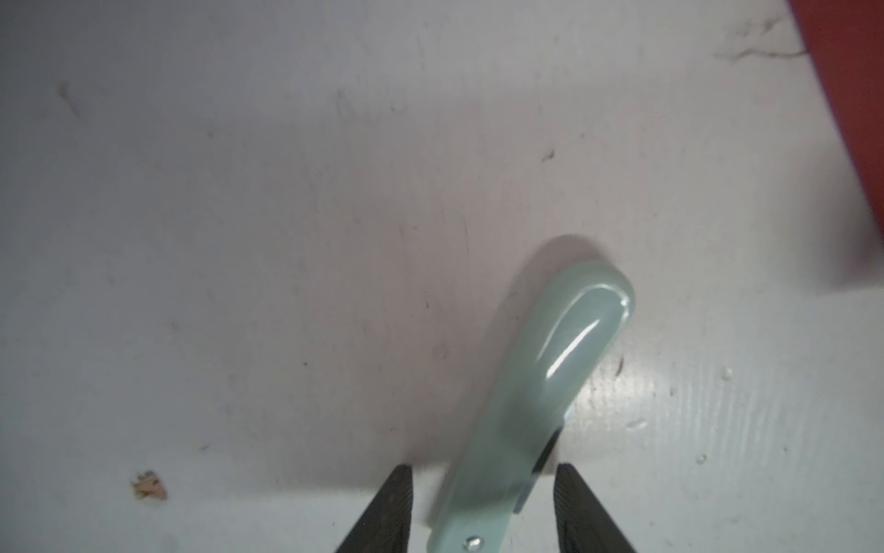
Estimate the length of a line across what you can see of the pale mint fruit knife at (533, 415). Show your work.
Actual size ≈ 2.0 cm
Edge pixels: (491, 392), (558, 430)
Size in pixels = √((558 - 491)² + (430 - 392)²) = 77 px
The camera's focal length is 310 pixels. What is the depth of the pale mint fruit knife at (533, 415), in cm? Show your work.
Distance = focal length · actual size / size in pixels = 310 · 2.0 / 77 = 8.1 cm
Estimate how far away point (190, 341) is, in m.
0.08
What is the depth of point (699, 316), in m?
0.09
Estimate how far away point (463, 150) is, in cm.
7.3
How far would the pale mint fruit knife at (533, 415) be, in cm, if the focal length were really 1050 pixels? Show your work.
Distance = focal length · actual size / size in pixels = 1050 · 2.0 / 77 = 27.3 cm
